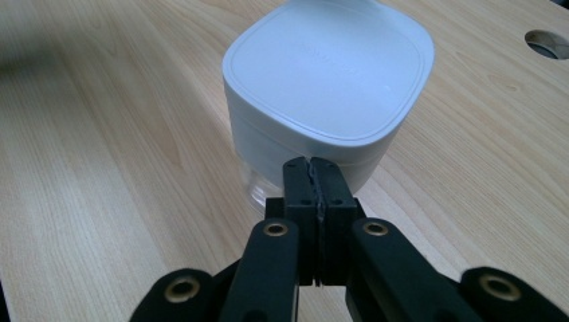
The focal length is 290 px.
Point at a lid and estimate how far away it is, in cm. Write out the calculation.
Pixel: (329, 63)
Endpoints: (252, 27), (413, 102)
Apparent size = √((413 - 252)² + (102 - 27)²) = 178 px
Actual size ≈ 8.5 cm
Depth = focal length × actual size / apparent size = 290 × 8.5 / 178 = 13.8 cm
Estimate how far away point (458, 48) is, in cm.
30.8
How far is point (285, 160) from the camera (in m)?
0.127
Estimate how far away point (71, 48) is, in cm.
27.8
